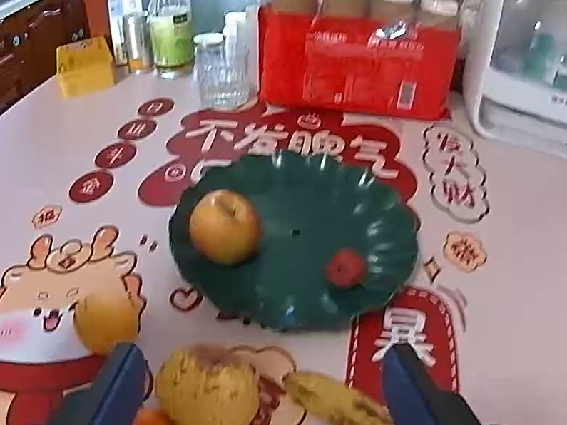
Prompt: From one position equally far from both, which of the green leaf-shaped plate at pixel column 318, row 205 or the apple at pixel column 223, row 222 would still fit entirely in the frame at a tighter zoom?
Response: the apple

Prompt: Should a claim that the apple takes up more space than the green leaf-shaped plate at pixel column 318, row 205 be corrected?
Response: yes

